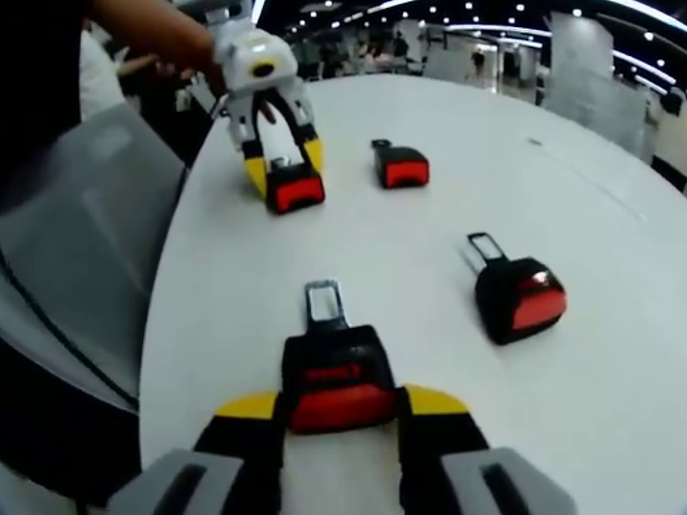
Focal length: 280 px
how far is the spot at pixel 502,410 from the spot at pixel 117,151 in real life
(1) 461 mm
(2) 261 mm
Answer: 1
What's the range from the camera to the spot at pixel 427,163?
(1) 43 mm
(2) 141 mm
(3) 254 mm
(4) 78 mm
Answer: 3
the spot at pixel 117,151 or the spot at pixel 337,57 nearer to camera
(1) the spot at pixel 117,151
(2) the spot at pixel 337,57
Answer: 1
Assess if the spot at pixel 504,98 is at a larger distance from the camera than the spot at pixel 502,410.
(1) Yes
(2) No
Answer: 1
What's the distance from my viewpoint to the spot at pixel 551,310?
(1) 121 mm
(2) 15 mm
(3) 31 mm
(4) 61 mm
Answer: 1
